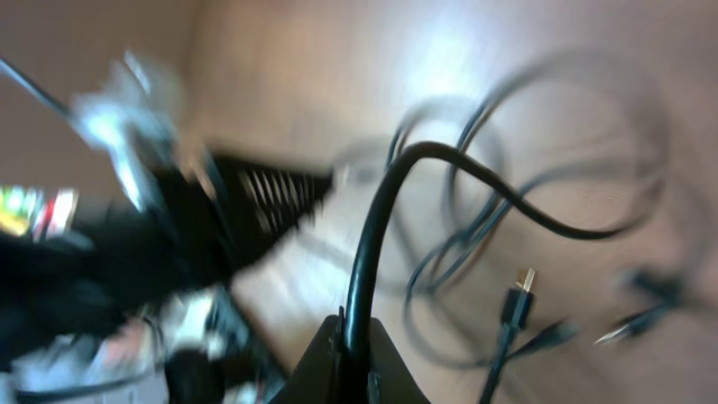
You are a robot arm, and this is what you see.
The distance from the camera to pixel (583, 296) comes out to 11.9 inches.
Measured point to point, pixel (583, 296) and pixel (287, 285) are 15.0 inches apart.
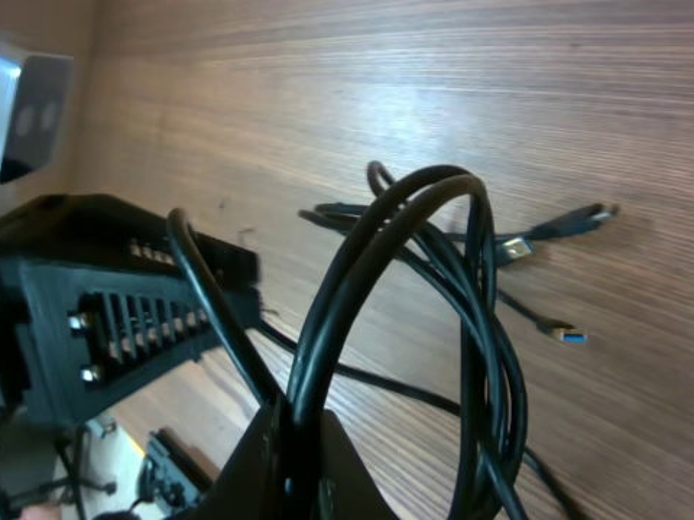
The distance from the camera to pixel (0, 247) comes out to 5.4 inches.
Measured point to point, pixel (45, 87) and pixel (375, 383) are 12.9 inches apart.
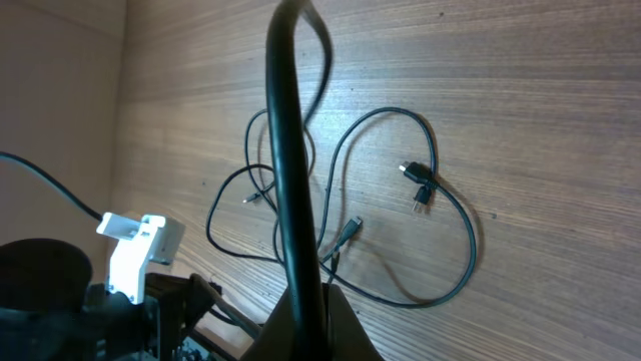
The distance from the camera to pixel (602, 235) comes out to 11.8 inches.
Measured point to point, pixel (602, 235) and pixel (392, 322) are 9.7 inches apart.
